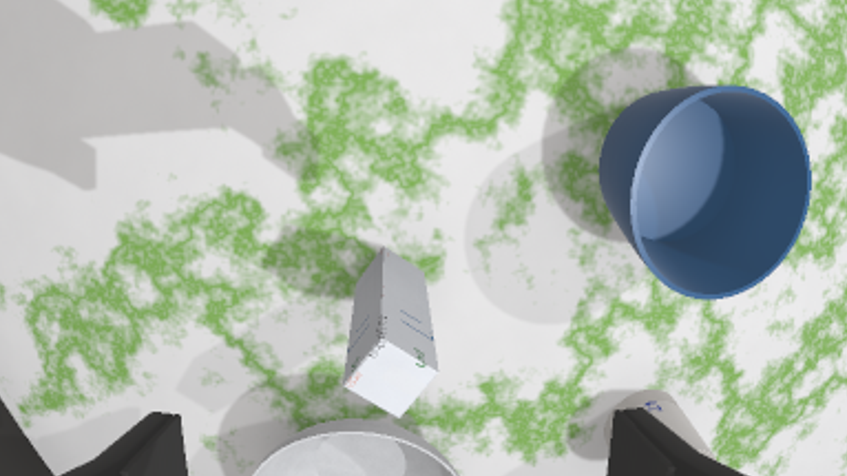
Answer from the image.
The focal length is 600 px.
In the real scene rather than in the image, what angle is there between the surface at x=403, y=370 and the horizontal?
1 deg
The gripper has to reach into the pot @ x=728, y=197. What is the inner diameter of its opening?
107 mm
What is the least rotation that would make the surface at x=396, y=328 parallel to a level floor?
90 deg
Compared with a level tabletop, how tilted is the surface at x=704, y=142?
0 deg
